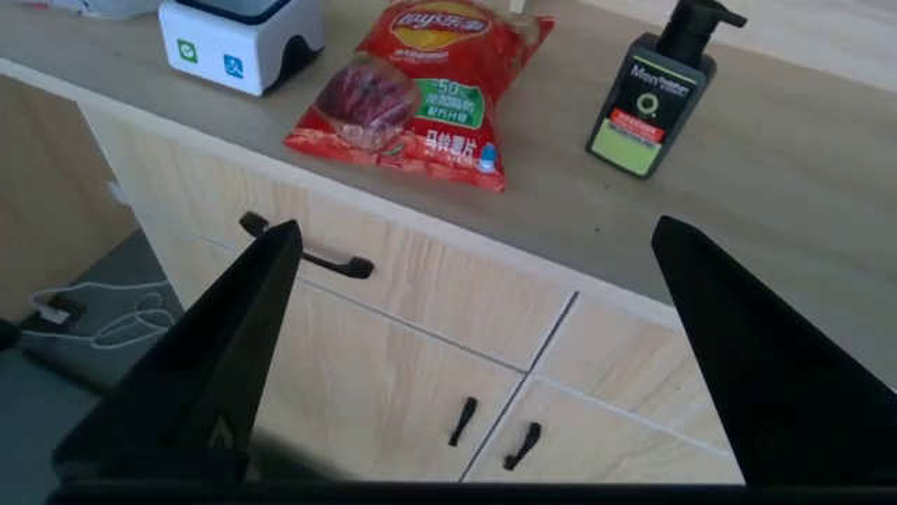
Tell me how wide the green label at column 453, row 104 is. (Unit: cm) Just the number.
=> 4.6
Tell me the distance between the green label at column 453, row 104 and the red chips bag at column 400, row 114. (Unit: cm) Just the number.
=> 3.9
